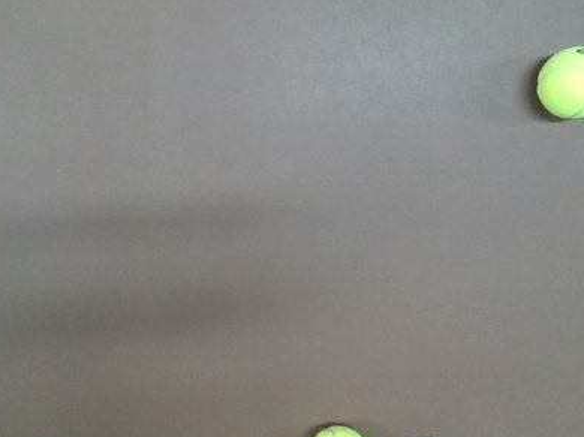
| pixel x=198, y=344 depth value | 25 inches |
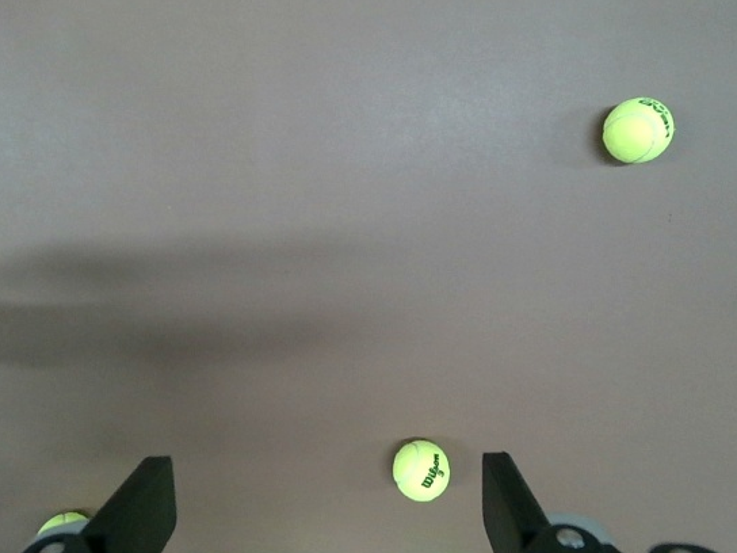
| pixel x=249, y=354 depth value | 25 inches |
